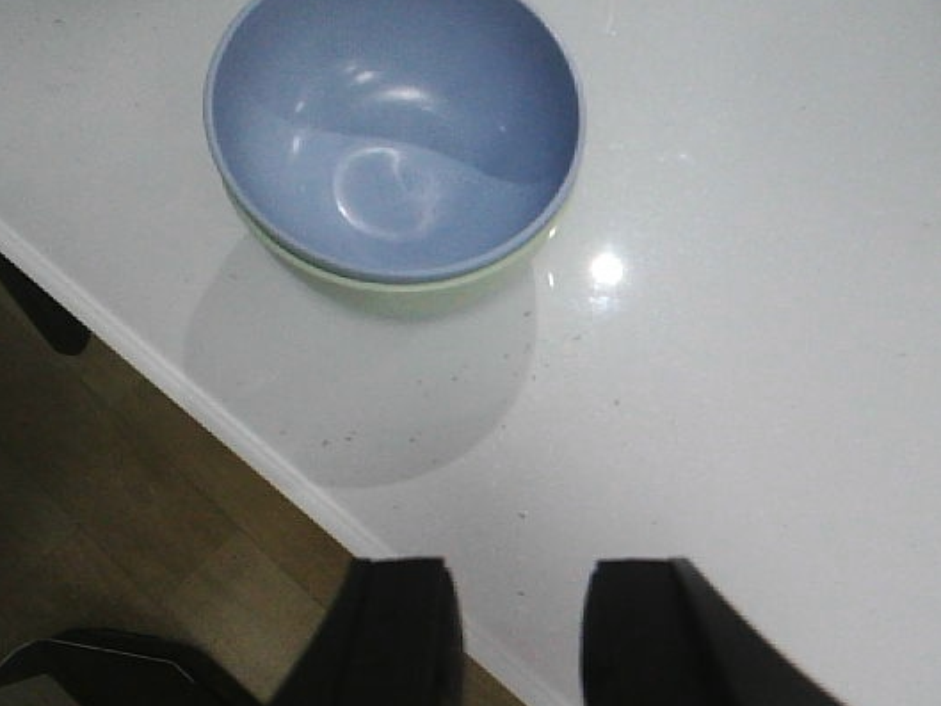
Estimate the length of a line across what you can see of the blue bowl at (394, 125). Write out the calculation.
True span ~ 13.2 cm
Opposite edges: (207, 134), (580, 134)
Apparent span = 580 - 207 = 373 px
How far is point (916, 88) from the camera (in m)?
0.433
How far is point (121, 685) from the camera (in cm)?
89.6
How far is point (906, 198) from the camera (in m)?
0.404
